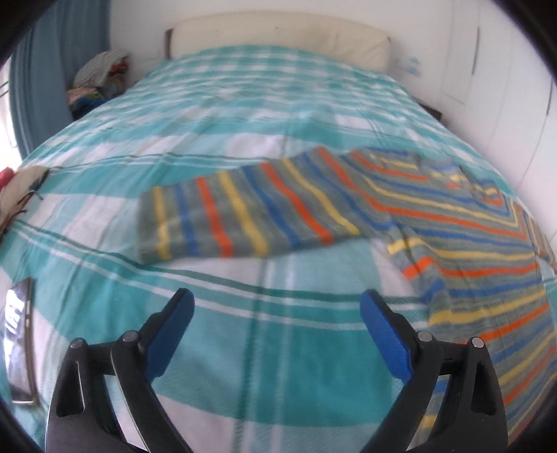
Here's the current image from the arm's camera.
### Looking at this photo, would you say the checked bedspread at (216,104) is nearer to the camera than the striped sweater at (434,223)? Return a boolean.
false

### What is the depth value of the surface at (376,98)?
around 73 cm

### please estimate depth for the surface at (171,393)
around 9 cm

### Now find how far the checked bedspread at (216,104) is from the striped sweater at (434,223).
around 53 cm

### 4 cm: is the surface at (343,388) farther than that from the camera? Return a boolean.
true

